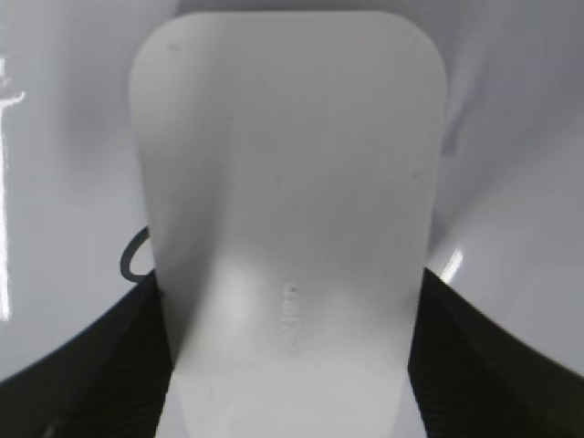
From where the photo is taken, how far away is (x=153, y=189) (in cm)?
9.6

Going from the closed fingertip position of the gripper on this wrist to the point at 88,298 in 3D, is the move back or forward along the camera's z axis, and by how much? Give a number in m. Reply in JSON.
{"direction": "forward", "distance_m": 0.039}

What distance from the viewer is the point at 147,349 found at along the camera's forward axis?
9.3 centimetres

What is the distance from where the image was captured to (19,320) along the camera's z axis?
167mm

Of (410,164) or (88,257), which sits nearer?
(410,164)

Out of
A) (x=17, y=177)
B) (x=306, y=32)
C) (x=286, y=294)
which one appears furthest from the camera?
(x=17, y=177)

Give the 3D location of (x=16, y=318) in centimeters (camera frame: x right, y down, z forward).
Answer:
(-10.2, 4.3, 16.6)

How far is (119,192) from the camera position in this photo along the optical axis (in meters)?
0.137

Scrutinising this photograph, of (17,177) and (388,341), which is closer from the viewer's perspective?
(388,341)

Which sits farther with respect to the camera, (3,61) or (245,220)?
(3,61)

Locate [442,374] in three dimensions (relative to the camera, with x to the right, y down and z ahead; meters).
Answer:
(0.030, 0.035, 0.092)

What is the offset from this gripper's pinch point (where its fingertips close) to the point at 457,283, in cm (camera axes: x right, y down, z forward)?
(5.5, 0.1, 2.7)

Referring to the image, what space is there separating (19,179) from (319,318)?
0.100 meters

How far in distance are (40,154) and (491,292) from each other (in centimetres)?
14.7

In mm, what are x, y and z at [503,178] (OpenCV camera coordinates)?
(60, -7, 129)

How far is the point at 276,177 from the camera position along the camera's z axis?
0.310 feet

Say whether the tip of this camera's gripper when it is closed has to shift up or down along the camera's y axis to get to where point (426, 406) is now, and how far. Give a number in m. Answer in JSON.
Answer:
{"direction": "down", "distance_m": 0.020}

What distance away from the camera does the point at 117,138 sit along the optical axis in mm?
129

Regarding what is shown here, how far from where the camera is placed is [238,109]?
0.290 ft

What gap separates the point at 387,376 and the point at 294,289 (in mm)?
37

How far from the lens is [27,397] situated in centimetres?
6.6

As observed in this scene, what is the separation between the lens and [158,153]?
9.3 cm

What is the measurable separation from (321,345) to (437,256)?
5.2 cm

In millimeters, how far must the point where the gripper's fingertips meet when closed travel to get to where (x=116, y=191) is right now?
63

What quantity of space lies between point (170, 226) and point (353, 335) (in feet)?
0.171

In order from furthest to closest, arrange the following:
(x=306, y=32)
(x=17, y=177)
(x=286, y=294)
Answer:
(x=17, y=177) → (x=286, y=294) → (x=306, y=32)
